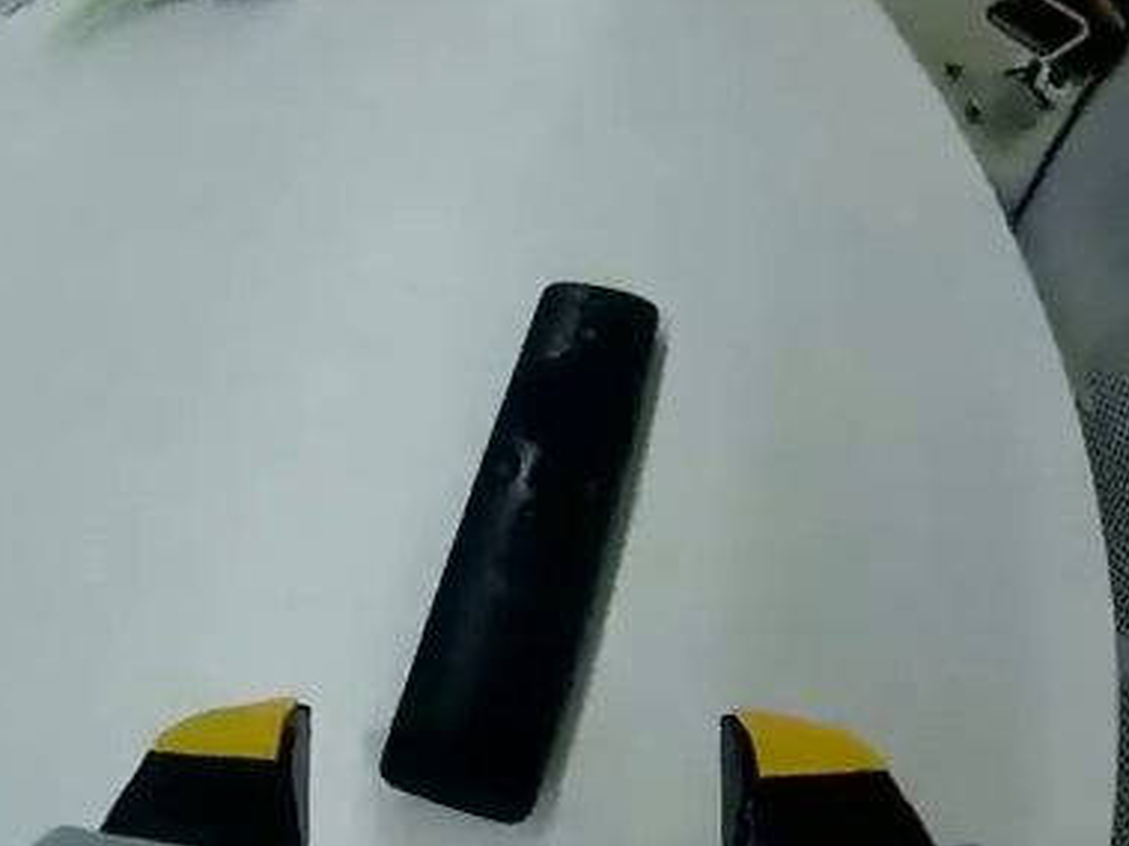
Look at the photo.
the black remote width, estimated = 1.5 inches
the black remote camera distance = 5.7 inches
